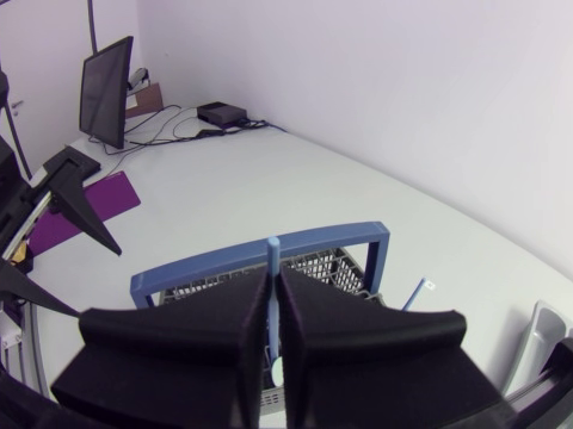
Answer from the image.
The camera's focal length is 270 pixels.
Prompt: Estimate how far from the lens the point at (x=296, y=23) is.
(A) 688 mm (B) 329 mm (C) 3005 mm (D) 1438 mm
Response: (A)

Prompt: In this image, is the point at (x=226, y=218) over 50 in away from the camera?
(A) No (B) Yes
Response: (A)

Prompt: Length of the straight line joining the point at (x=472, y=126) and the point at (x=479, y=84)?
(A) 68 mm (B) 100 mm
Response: (B)

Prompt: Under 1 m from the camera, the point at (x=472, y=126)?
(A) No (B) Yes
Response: (B)

